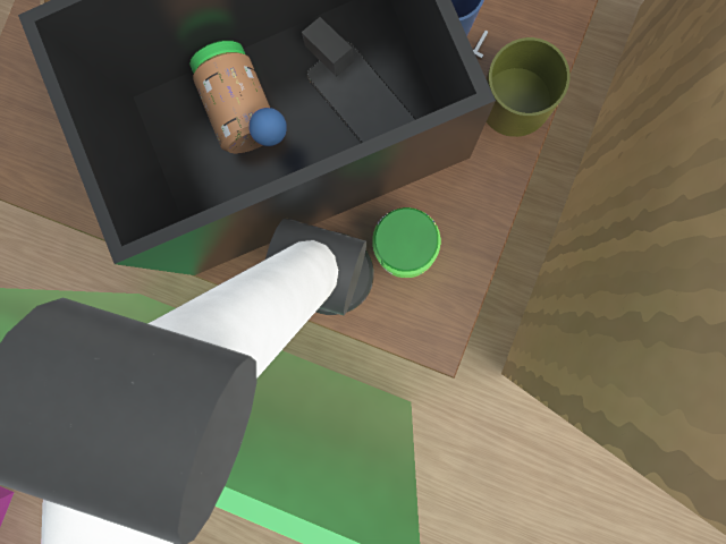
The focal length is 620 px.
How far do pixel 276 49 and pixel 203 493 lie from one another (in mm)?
672

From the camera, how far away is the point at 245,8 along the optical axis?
0.72 meters

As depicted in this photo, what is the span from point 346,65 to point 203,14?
18.0 centimetres

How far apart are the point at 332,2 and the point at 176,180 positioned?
0.30 meters

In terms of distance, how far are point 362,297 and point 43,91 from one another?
1.661ft

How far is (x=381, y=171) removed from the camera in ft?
2.14

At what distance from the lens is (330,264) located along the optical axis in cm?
55.7

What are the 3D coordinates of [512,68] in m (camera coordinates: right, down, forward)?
(0.187, -0.255, 0.778)

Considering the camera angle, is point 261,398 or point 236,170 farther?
point 261,398

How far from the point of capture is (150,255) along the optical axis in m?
0.60

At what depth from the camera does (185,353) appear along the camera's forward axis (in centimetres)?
23.9

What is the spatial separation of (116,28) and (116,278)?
105.1 cm

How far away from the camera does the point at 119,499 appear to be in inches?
8.70

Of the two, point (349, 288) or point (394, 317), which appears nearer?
point (349, 288)

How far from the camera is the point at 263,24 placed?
0.77 m

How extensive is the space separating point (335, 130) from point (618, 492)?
118.6 cm

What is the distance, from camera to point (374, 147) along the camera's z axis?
1.855ft

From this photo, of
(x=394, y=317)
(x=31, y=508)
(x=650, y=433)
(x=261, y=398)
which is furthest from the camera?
(x=31, y=508)

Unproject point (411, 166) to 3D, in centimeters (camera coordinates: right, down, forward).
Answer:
(5.3, -11.7, 68.4)

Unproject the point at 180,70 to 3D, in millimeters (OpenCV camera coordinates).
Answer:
(-233, -257, 794)

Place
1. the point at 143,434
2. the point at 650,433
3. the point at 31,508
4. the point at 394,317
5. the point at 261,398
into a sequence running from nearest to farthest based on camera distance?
the point at 143,434 → the point at 650,433 → the point at 394,317 → the point at 261,398 → the point at 31,508

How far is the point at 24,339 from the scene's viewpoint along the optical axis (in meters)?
0.23
